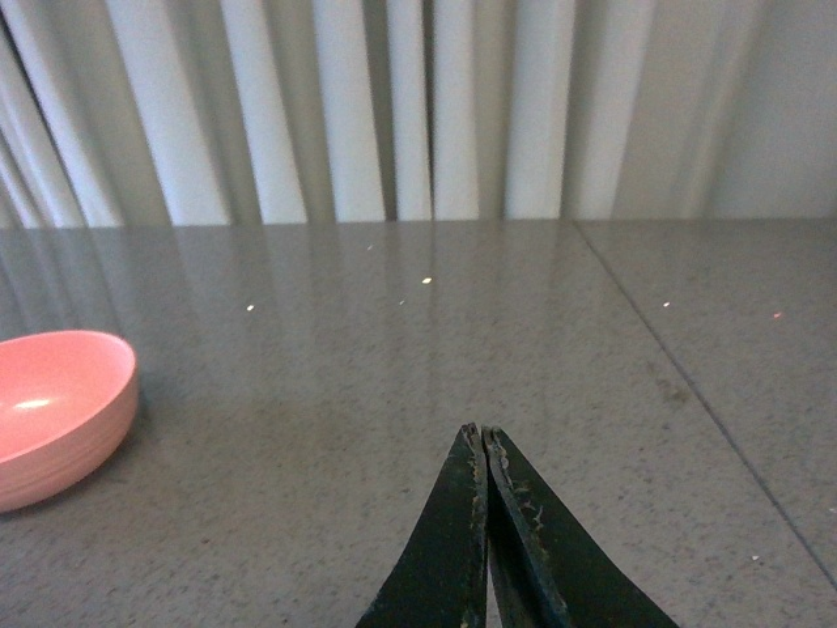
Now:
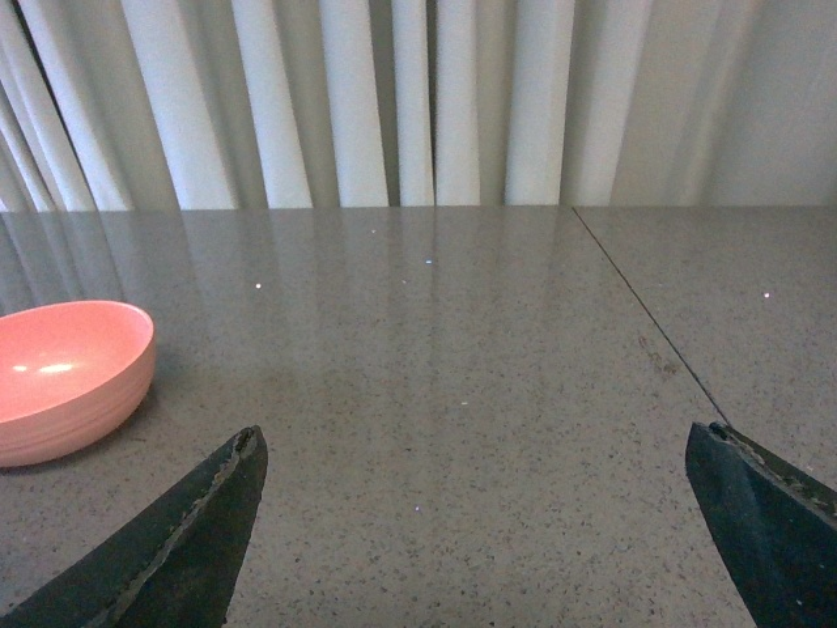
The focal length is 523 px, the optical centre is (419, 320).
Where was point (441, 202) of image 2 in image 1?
[439, 216]
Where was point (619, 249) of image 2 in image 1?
[622, 265]
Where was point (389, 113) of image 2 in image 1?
[385, 125]
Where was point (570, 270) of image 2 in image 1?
[573, 288]
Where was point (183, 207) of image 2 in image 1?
[175, 223]
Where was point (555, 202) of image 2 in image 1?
[555, 216]
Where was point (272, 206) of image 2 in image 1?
[266, 221]
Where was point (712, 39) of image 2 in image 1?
[715, 49]
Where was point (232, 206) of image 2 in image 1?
[225, 221]
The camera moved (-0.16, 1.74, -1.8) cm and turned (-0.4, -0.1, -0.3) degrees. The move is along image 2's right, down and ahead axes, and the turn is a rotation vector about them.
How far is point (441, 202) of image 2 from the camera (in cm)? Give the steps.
Match in image 1: (439, 216)
Lens distortion: small
With the camera's turn undone = (439, 216) rotated by (0.4, 0.1, 0.3) degrees = (440, 212)
Disparity in y = 212 - 202 = 10 px
Pixels from centre = 212 - 320 = -108 px
Depth = (focal length * move down - pixels from centre * move ahead) / disparity = (523 * 1.74 - (-108) * (-1.8)) / 10 = (910.02 - 194.4) / 10 = 715.62 / 10 = 71.6 cm
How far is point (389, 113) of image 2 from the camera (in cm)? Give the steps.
Match in image 1: (385, 125)
Lens distortion: small
With the camera's turn undone = (385, 125) rotated by (0.4, 0.1, 0.3) degrees = (387, 121)
Disparity in y = 121 - 113 = 8 px, too small to triangulate
Estimated depth: about 67.5 cm
